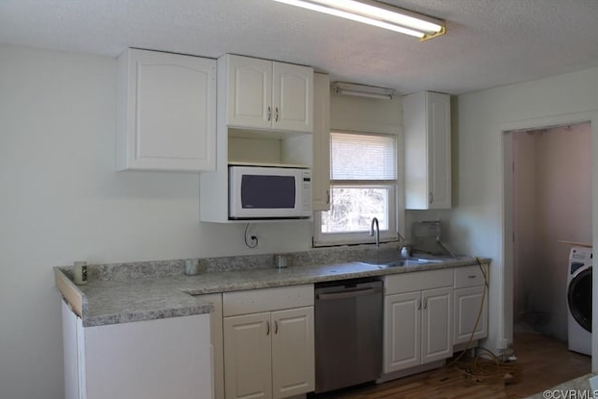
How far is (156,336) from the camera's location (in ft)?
7.09

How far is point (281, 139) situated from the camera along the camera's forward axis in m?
3.72

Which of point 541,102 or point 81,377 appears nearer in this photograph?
point 81,377

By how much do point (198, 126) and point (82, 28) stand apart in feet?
2.80

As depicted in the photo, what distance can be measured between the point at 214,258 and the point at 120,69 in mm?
1400

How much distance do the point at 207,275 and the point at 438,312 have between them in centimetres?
190

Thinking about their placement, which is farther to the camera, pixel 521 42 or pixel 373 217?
pixel 373 217

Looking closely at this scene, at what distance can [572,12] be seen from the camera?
2.45m

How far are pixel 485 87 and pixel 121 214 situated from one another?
3.08 m

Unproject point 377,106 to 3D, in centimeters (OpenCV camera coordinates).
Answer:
(69, -82, 427)

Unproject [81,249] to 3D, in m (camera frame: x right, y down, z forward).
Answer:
(-1.36, 0.31, 3.02)

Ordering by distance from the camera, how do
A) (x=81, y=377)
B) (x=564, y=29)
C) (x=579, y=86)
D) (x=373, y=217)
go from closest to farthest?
(x=81, y=377) → (x=564, y=29) → (x=579, y=86) → (x=373, y=217)

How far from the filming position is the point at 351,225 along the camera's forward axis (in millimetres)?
4170

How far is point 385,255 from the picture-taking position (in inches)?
167

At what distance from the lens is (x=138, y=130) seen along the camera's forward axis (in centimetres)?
291

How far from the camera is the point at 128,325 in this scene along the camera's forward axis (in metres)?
2.11

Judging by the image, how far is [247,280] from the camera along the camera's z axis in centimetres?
308

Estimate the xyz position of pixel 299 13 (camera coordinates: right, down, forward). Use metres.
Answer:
(0.00, -0.93, 2.42)

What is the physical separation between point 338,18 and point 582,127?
3.43 metres

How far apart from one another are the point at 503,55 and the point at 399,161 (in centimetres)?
143

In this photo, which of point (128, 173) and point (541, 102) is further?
point (541, 102)

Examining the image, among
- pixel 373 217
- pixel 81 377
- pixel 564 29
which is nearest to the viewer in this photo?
pixel 81 377

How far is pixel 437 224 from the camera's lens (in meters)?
4.46
